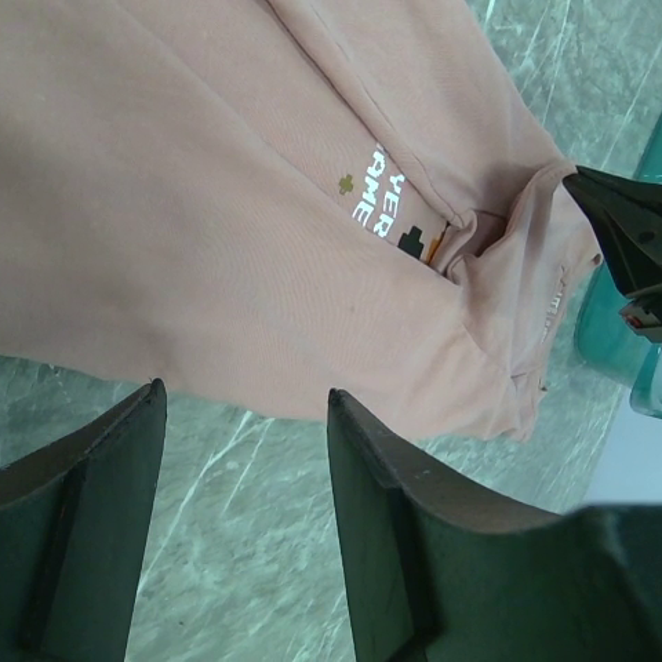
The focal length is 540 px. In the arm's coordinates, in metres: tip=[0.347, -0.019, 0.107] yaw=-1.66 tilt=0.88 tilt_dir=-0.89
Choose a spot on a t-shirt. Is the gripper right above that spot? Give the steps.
T-shirt: at (264, 206)
Going straight down, the gripper lands at: (105, 323)
Offset right in the image: about 0.080 m
Offset up in the image: about 0.042 m
Image right, in the arm's axes = (cos(yaw), sin(yaw)) = (cos(-1.66), sin(-1.66)) = (-0.089, -0.996)
Image up, in the arm's axes = (-sin(yaw), cos(yaw)) = (0.996, -0.089)
Move = offset right * image right + offset up * image up = 0.080 * (-0.089, -0.996) + 0.042 * (0.996, -0.089) = (0.035, -0.083) m
New position = tip + move = (0.347, -0.019) + (0.035, -0.083) = (0.382, -0.102) m
Length of the move = sqrt(0.035^2 + (-0.083)^2) = 0.090 m
Lined up (within 0.02 m)? 0.090 >= 0.02, so no
